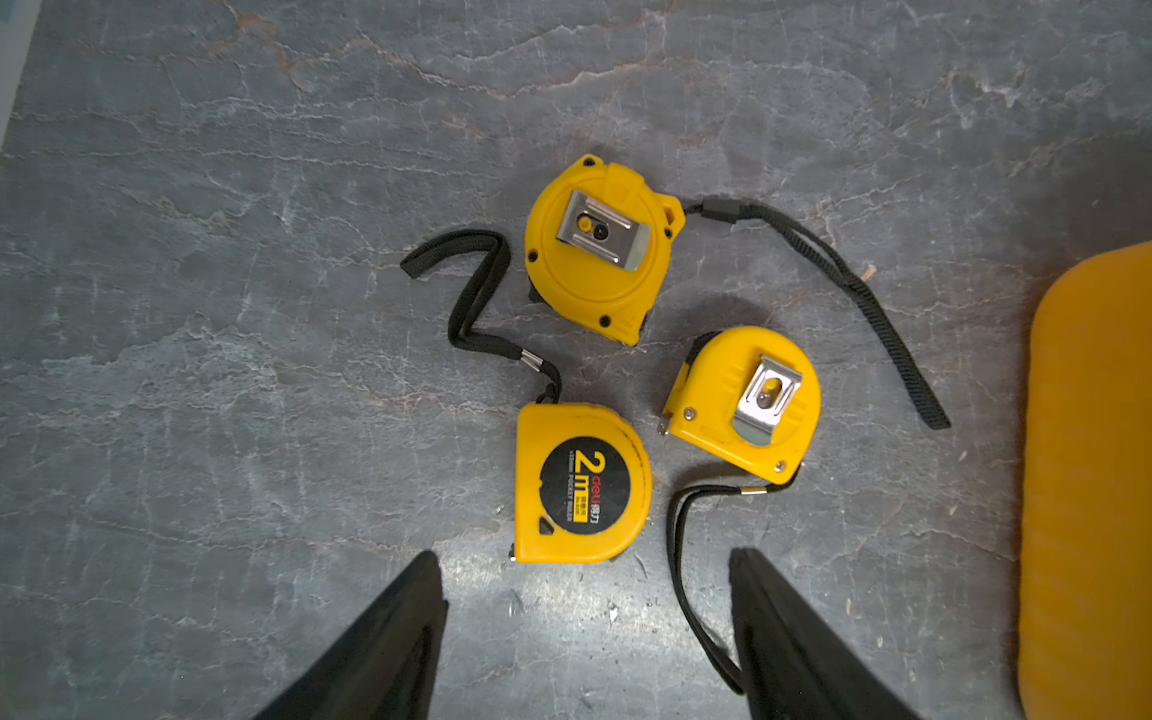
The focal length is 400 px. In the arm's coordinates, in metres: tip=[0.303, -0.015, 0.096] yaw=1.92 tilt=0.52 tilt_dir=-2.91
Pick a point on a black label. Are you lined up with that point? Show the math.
Black label: pixel (585, 483)
Spot straight below the gripper: (571, 495)
Gap right in the image ≈ 0.006 m
Gap up in the image ≈ 0.005 m
Image right, in the arm's axes = (cos(yaw), sin(yaw)) = (cos(1.92), sin(1.92)) = (-0.342, 0.940)
Image up, in the arm's axes = (-sin(yaw), cos(yaw)) = (-0.940, -0.342)
Move = gap right × image right + gap up × image up = 0.006 × (-0.342, 0.940) + 0.005 × (-0.940, -0.342) = (-0.007, 0.004) m
Goal = tip + move = (0.303, -0.015) + (-0.007, 0.004) = (0.296, -0.011) m
Distance to move = √((-0.007)² + 0.004²) = 0.008 m
Lined up (within 0.02 m)? 0.008 < 0.02, so yes
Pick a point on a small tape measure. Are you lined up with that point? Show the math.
Small tape measure: pixel (605, 226)
Spot straight below the gripper: (571, 495)
Gap right in the image ≈ 0.013 m
Gap up in the image ≈ 0.097 m
Image right, in the arm's axes = (cos(yaw), sin(yaw)) = (cos(1.92), sin(1.92)) = (-0.342, 0.940)
Image up, in the arm's axes = (-sin(yaw), cos(yaw)) = (-0.940, -0.342)
Move = gap right × image right + gap up × image up = 0.013 × (-0.342, 0.940) + 0.097 × (-0.940, -0.342) = (-0.096, -0.021) m
Goal = tip + move = (0.303, -0.015) + (-0.096, -0.021) = (0.207, -0.036) m
Distance to move = √((-0.096)² + (-0.021)²) = 0.098 m
Lined up (within 0.02 m)? 0.098 ≥ 0.02, so no
